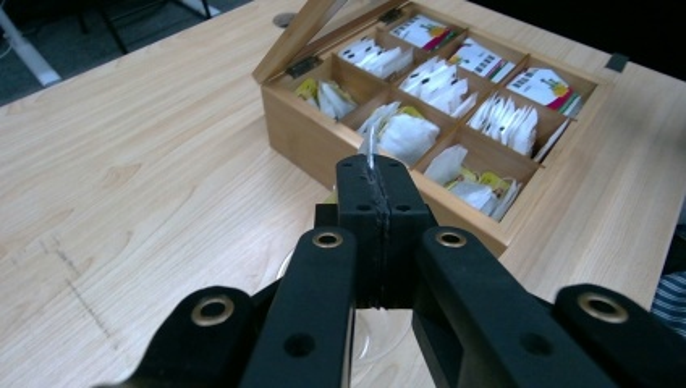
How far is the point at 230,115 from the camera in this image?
1.263 feet

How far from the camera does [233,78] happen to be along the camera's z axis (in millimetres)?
425

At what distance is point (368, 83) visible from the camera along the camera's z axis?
0.322 meters

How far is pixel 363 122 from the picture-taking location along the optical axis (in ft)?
0.964

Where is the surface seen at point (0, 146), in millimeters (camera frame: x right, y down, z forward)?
(-339, -48, 345)

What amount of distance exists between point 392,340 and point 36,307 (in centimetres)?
25.8

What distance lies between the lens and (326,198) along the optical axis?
1.057 ft

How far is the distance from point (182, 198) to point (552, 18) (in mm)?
657

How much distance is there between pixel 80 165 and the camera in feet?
1.097

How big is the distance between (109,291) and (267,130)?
0.187 m

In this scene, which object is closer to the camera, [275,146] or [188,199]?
[188,199]

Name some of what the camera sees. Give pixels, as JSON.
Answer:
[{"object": "thin white strip", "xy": [371, 149]}]

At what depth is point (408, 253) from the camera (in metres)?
0.090

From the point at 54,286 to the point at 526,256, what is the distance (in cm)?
37.4

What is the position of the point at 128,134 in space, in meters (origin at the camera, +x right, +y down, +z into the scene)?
(-0.222, -0.062, 0.361)

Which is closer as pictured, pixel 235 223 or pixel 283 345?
pixel 283 345

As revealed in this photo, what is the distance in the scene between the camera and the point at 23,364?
23.1 centimetres

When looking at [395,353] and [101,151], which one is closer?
[395,353]
